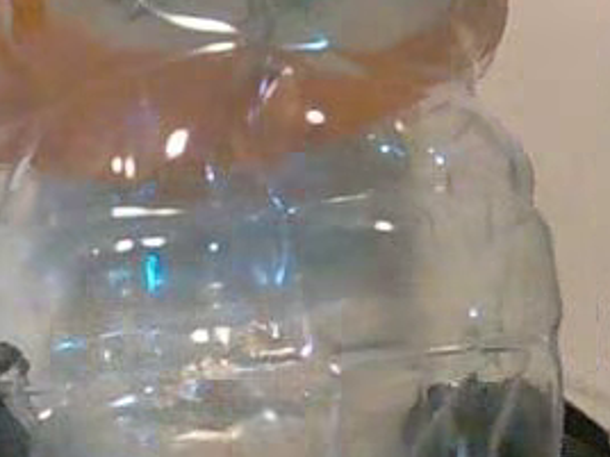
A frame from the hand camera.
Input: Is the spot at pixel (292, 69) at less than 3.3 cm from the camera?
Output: No
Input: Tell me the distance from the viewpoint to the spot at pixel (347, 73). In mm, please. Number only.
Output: 77
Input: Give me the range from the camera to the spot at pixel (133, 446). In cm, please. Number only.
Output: 6.7
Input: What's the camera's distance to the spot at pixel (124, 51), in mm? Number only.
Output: 74
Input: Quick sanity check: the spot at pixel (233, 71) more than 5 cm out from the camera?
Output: Yes
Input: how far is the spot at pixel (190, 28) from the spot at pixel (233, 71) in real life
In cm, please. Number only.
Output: 0.5
